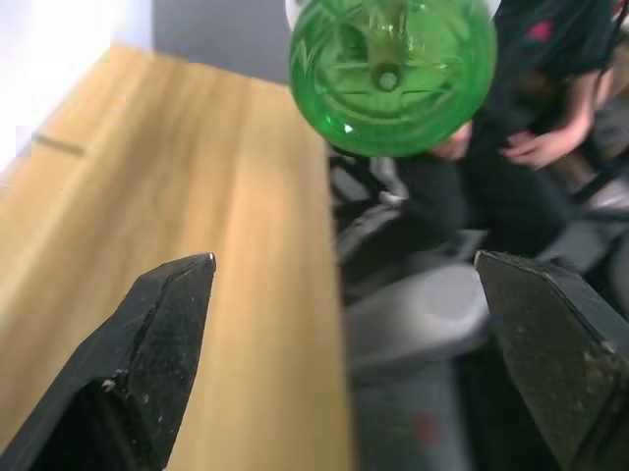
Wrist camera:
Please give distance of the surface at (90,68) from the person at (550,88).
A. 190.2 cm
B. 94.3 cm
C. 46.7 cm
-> B. 94.3 cm
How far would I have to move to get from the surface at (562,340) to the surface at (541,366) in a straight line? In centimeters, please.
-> 1.0 cm.
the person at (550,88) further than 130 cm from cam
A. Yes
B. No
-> B. No
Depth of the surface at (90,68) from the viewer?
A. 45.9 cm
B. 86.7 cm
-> A. 45.9 cm
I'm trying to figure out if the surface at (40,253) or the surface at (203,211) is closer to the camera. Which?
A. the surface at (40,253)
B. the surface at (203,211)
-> A. the surface at (40,253)
